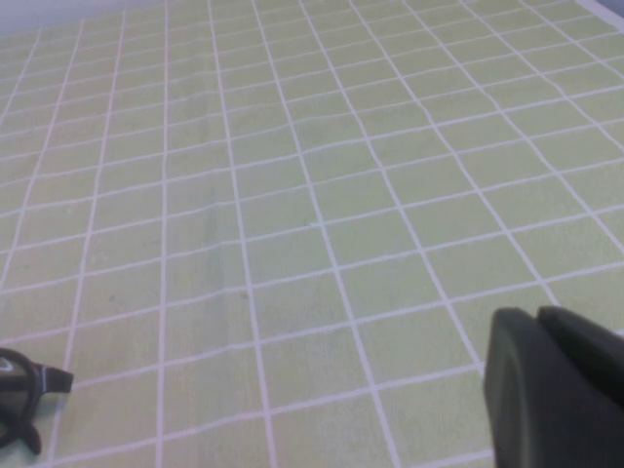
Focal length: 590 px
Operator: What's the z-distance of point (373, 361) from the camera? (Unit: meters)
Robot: 0.29
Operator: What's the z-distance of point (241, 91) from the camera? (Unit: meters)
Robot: 0.51
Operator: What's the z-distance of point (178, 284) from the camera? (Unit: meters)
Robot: 0.34
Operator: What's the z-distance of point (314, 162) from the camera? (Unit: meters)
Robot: 0.42
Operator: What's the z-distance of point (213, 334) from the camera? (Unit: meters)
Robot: 0.31
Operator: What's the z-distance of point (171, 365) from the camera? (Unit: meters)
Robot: 0.30
